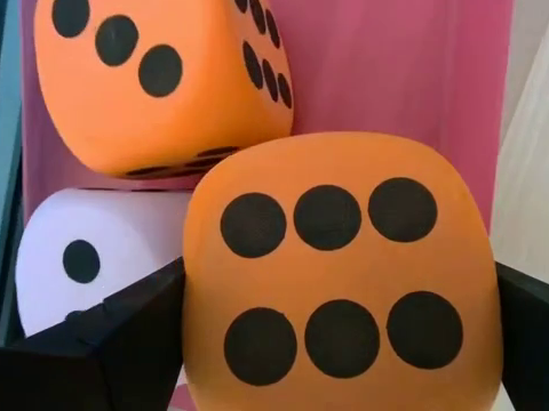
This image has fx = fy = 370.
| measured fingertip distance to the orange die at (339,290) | 2 centimetres. |
